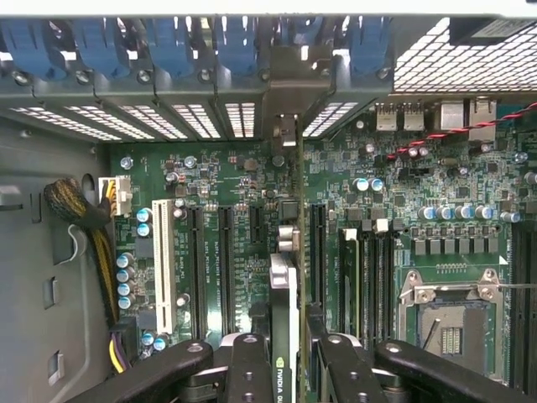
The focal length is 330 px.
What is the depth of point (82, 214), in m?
0.15
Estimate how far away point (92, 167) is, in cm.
20.4
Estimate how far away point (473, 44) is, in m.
0.10
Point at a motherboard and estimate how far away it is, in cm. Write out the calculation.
Location: (409, 247)
Edges: (115, 226), (513, 249)
Apparent size = √((513 − 115)² + (249 − 226)²) = 399 px
Actual size ≈ 27.7 cm
Distance from the camera = focal length × actual size ÷ apparent size = 330 × 27.7 ÷ 399 = 22.9 cm
